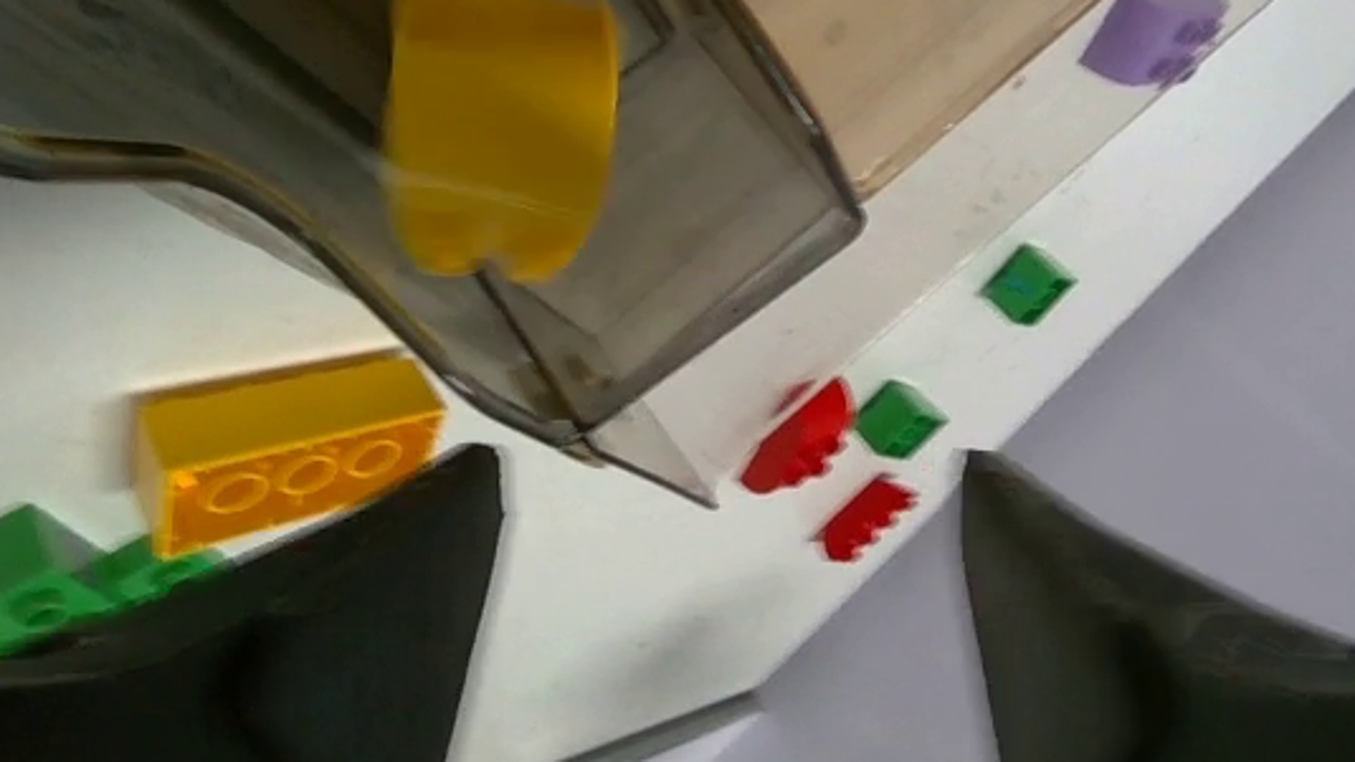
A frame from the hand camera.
estimated 3D distance, the orange-yellow lego at (254, 451) to the light purple lego at (1161, 31) = 32.0 cm
the orange-yellow lego at (254, 451) width across = 3.6 cm
the orange-yellow lego at (254, 451) camera distance = 21.7 cm
the light purple lego at (1161, 31) z-depth = 35.4 cm
